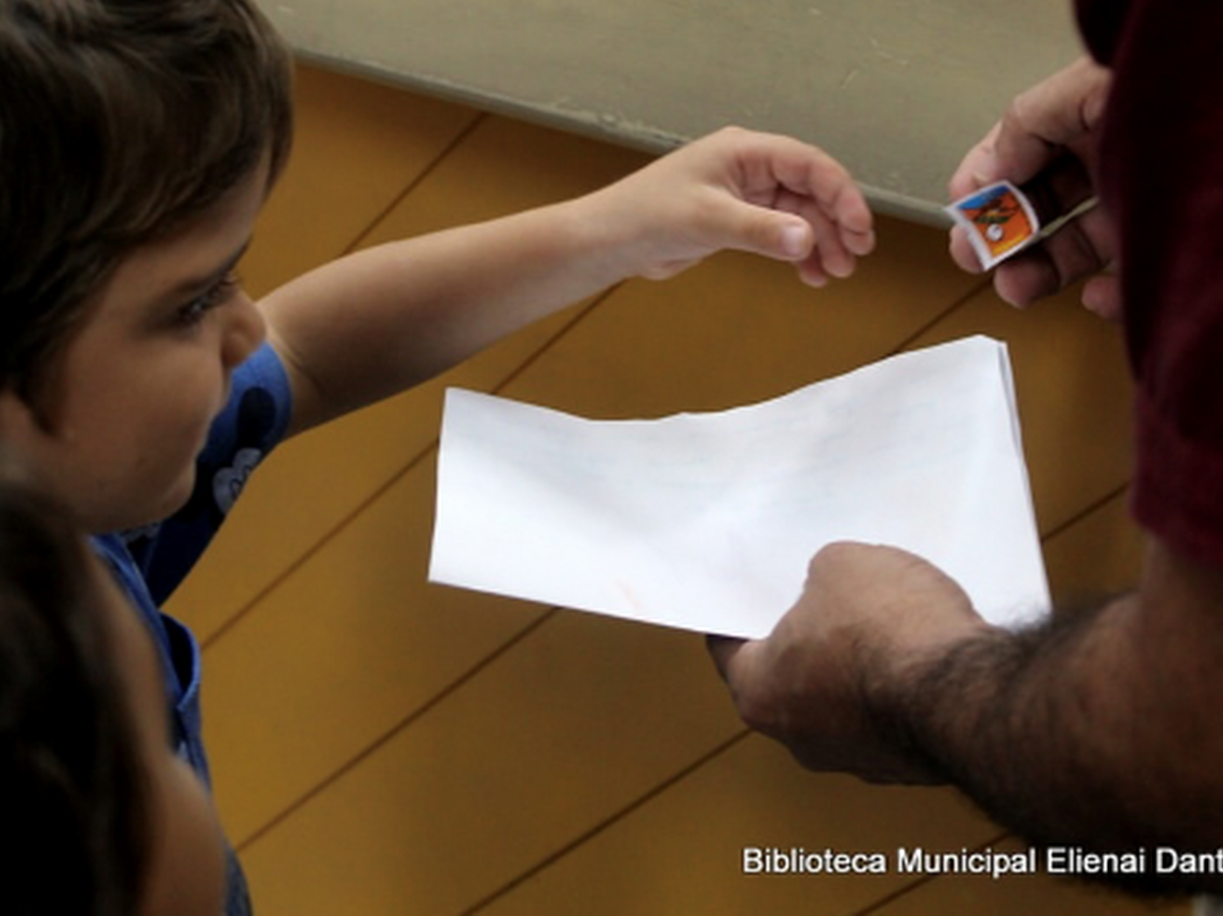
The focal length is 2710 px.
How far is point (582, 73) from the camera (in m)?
1.045
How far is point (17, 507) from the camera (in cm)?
67.8
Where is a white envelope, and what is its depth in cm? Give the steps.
Location: (745, 493)
Edge pixels: (435, 527), (1027, 477)
Apparent size = √((1027 - 435)² + (527 - 477)²) = 594 px
Physical size ≈ 22.6 cm
Distance from the camera = focal length × physical size / apparent size = 2710 × 22.6 / 594 = 103.1 cm
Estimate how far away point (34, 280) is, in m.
0.861
